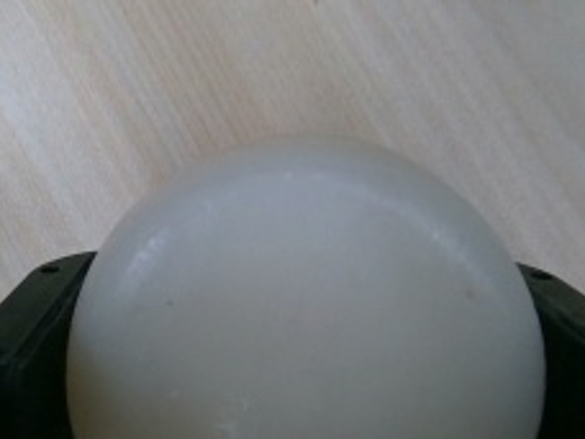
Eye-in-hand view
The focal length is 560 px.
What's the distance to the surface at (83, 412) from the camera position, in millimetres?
It's about 72 millimetres away.

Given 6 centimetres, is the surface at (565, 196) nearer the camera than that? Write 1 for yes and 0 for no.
0

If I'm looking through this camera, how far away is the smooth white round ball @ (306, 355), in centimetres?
Close to 6.9 centimetres.

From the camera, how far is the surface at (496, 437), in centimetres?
It's about 7.3 centimetres away.

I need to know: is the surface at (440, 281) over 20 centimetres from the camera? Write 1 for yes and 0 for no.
0

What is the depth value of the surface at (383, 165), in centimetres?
About 7.5 centimetres.

